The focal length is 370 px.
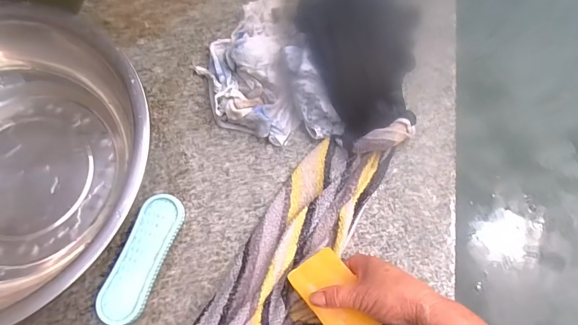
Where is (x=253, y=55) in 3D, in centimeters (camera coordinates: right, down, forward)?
(-4.8, -14.5, 49.3)

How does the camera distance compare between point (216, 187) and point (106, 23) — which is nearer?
point (216, 187)

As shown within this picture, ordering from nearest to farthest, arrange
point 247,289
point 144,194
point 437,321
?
point 437,321, point 247,289, point 144,194

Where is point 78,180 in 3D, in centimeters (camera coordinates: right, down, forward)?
(-28.5, 2.4, 50.1)

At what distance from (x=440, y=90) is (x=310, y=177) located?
247mm

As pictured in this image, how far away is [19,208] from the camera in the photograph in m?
0.488

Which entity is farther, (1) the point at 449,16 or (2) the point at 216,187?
(1) the point at 449,16

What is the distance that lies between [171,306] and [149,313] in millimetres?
26

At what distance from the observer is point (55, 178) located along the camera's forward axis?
0.501 metres

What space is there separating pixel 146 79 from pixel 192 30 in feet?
0.366

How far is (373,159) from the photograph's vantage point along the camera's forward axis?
0.508 m

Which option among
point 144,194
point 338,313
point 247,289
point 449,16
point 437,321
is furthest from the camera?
point 449,16

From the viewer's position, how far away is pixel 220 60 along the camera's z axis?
53.8 centimetres

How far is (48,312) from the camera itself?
0.448 metres

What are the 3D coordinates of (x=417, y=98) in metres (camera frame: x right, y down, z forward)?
(0.194, -0.097, 0.555)

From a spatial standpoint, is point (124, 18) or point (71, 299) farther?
point (124, 18)

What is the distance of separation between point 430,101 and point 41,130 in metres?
0.568

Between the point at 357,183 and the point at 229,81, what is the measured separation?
0.748 ft

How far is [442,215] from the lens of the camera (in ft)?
1.656

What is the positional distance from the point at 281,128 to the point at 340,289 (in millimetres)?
230

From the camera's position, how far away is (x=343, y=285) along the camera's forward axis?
0.395 m

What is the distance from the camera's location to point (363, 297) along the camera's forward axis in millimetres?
370

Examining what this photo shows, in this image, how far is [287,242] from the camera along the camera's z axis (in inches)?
18.10
